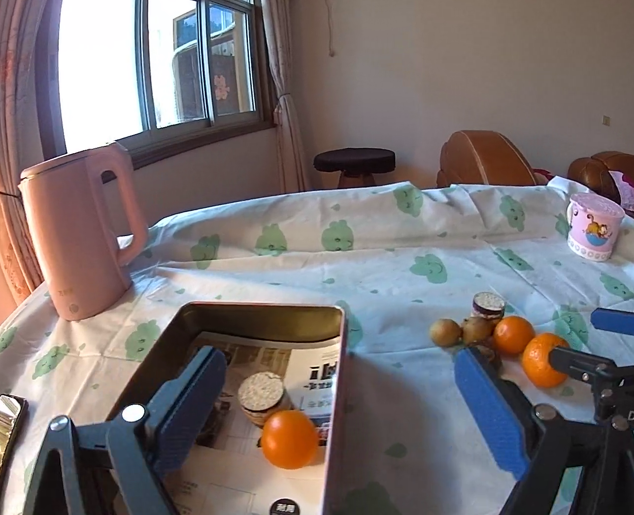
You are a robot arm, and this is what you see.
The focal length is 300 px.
| the point at (118, 126) observed depth (centimeters) | 106.4 |
| the point at (450, 240) range from camera (centimeters) | 39.7 |
| farther from camera (the point at (331, 187) vs the point at (237, 234)) | point at (331, 187) |
| estimated 3D distance, the point at (450, 240) to the point at (118, 126) (centimeters) | 141.3 |
| depth to the point at (336, 78) (centimeters) | 219.8 |
